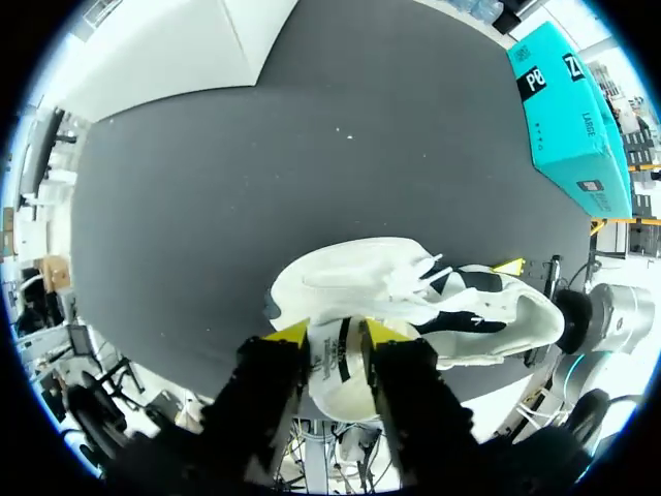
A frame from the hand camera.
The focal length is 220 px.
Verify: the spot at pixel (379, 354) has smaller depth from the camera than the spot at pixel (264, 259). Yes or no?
Yes.
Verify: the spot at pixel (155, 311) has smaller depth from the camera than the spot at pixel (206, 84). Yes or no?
No.
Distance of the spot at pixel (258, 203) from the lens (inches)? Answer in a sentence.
Along the camera's viewing axis, the spot at pixel (258, 203) is 7.8 inches out.
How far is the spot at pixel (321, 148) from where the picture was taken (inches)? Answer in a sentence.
From the viewpoint of this photo, the spot at pixel (321, 148) is 7.8 inches away.
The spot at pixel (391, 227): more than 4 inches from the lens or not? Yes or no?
Yes.
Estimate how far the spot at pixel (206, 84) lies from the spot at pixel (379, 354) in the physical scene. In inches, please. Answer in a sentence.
The 3D distance between the spot at pixel (379, 354) and the spot at pixel (206, 84) comes to 11.5 inches.
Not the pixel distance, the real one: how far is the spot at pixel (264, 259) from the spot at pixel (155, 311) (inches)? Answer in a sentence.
A string stretched from the spot at pixel (264, 259) to the spot at pixel (155, 311) would measure 7.0 inches.
